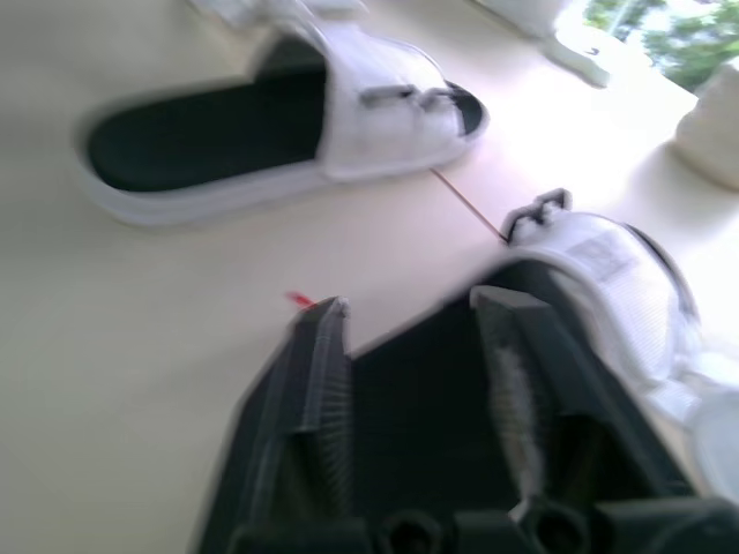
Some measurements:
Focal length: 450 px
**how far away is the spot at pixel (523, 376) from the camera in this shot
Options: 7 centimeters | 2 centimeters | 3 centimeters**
7 centimeters

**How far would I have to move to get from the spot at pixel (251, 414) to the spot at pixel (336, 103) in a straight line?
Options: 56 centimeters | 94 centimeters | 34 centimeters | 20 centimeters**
20 centimeters

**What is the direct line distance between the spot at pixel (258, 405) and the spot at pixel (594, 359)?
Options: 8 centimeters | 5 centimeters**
5 centimeters

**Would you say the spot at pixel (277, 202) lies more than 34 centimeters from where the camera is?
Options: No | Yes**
No

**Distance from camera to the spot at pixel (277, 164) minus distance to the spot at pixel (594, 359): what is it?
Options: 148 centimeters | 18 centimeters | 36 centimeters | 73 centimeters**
18 centimeters

